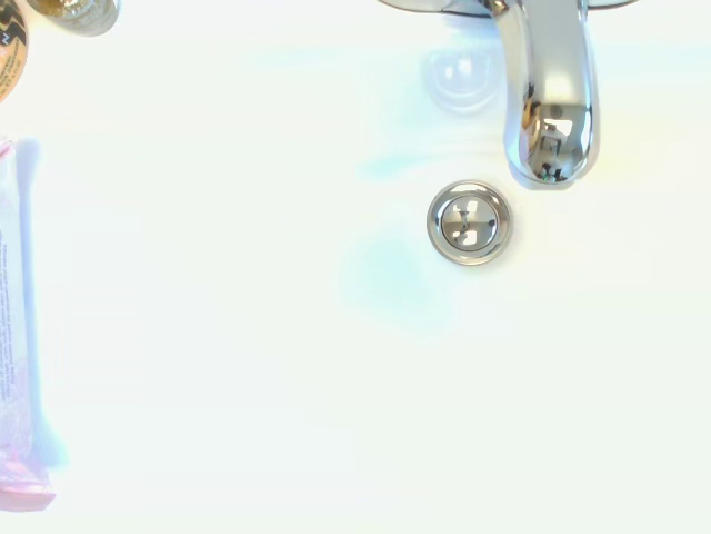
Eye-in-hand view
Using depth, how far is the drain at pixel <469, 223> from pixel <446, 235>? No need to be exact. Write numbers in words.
seventeen millimetres
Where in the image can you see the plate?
not in frame
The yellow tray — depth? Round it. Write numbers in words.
no yellow tray in this image
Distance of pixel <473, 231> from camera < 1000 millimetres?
yep
